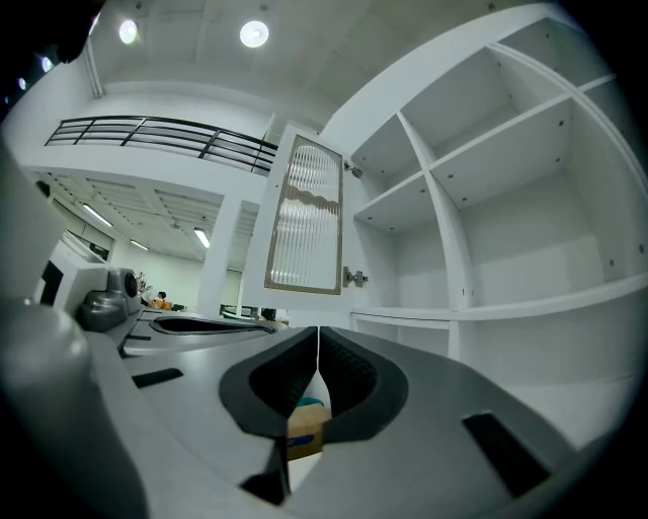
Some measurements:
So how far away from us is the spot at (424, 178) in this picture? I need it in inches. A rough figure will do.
12
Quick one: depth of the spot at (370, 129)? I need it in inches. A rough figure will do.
36
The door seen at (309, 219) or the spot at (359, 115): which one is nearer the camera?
door seen at (309, 219)
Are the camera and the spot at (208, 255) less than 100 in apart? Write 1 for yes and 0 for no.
1
